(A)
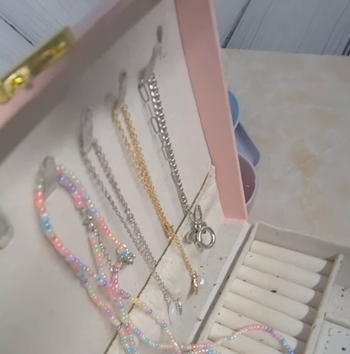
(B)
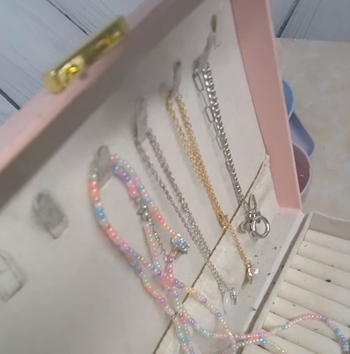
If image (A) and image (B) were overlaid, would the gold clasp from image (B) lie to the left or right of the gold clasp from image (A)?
right
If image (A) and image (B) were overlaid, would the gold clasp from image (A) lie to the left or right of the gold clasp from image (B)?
left
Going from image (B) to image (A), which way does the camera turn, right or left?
right
